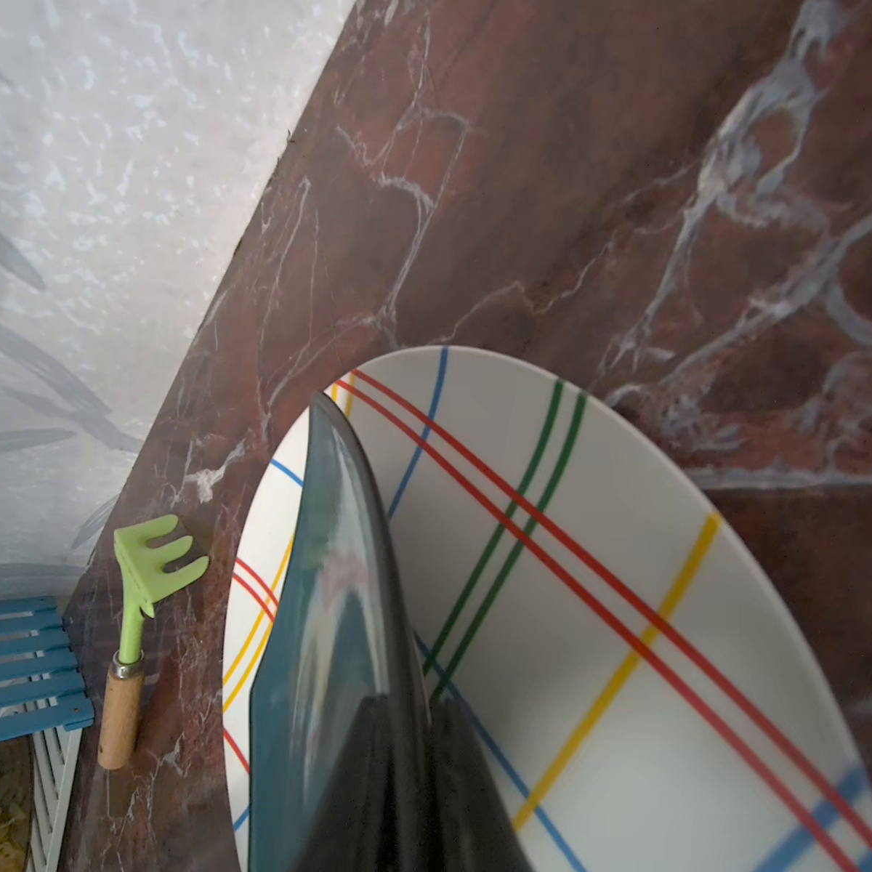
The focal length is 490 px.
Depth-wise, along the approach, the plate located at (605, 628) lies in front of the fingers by three centimetres.
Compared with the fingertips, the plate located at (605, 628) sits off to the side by five centimetres to the right.
